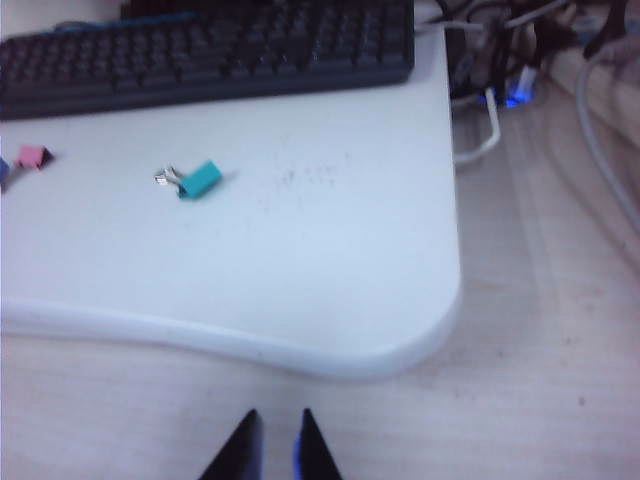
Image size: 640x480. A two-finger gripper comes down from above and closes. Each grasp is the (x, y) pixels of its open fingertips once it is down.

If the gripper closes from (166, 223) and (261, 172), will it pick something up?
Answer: No

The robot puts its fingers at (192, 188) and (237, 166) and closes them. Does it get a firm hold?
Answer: No

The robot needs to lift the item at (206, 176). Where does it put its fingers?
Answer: [[154, 214], [243, 162]]

